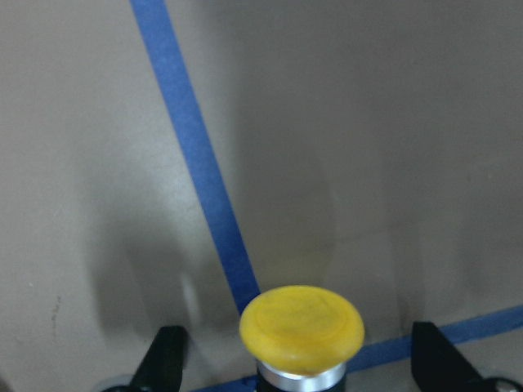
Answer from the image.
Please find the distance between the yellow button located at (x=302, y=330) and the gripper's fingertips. ~4.9 centimetres.
